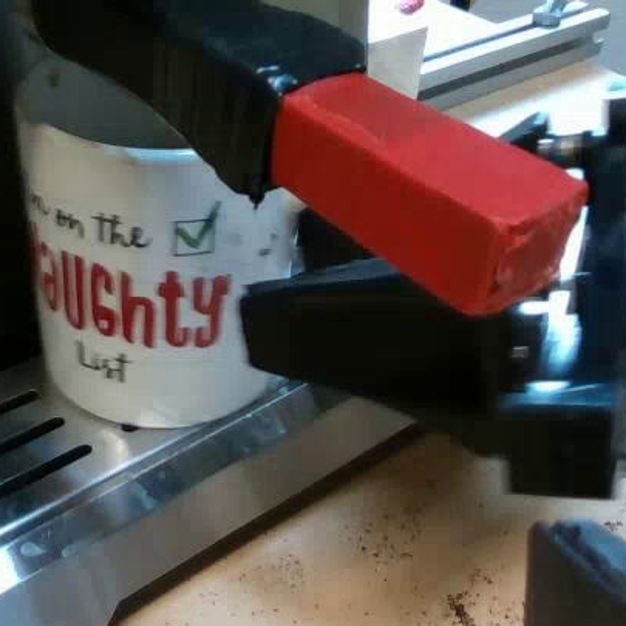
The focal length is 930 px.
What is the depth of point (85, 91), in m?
0.231
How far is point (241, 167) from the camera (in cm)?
16.1
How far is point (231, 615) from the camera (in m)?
0.304
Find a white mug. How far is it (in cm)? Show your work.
Pixel: (149, 251)
Edge pixels: (33, 252), (294, 223)
Span in pixels = √((294 - 33)² + (252 - 223)²) = 263 px
Actual span ≈ 7.4 cm
Depth = focal length · actual span / span in pixels = 930 · 7.4 / 263 = 26.2 cm
